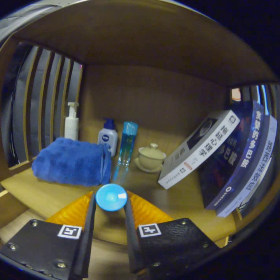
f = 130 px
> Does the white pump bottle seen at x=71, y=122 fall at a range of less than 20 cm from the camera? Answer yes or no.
no
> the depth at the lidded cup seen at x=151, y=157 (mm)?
approximately 323 mm
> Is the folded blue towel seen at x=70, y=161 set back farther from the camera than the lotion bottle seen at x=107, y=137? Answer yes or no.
no
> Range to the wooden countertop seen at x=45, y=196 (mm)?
approximately 159 mm
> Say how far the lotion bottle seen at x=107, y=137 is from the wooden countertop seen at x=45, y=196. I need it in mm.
approximately 254 mm
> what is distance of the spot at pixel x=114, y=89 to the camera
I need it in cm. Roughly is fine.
approximately 39 cm
